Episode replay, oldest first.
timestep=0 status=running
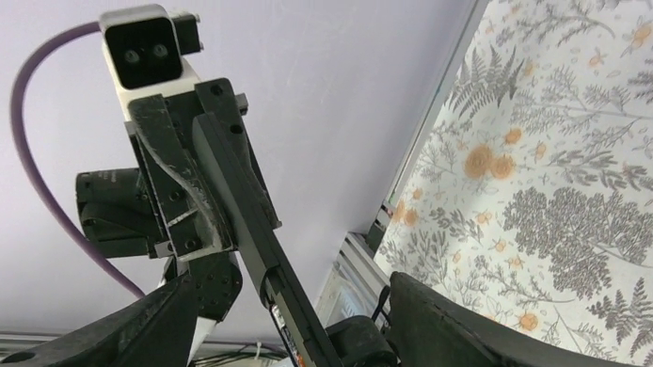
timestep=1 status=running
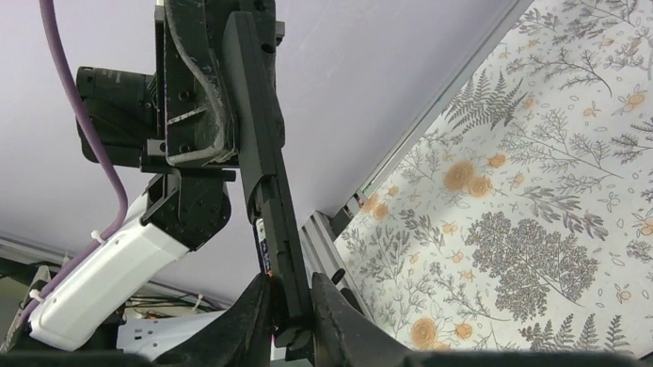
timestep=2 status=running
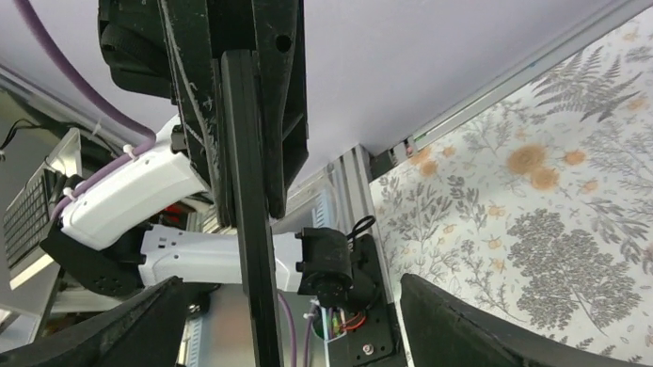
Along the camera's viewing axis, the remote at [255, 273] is 15 centimeters out.
